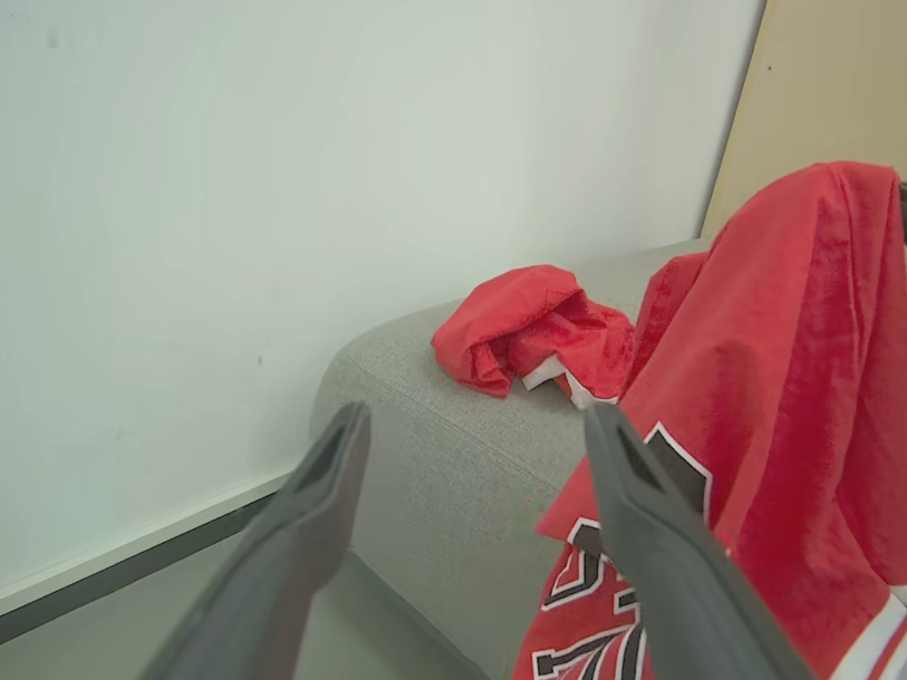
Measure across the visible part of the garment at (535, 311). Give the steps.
Real size ~ 11.6 cm
Edge pixels: (527, 386), (540, 266)
Apparent size = sqrt((540 - 527)**2 + (386 - 266)**2) = 121 px
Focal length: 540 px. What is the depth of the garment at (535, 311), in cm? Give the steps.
Distance = focal length * real size / apparent size = 540 * 11.6 / 121 = 51.8 cm
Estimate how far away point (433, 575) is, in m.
0.518
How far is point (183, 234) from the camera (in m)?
0.552
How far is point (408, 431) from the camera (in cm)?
51.6
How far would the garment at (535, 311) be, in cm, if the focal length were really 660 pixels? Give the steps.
Distance = focal length * real size / apparent size = 660 * 11.6 / 121 = 63.3 cm
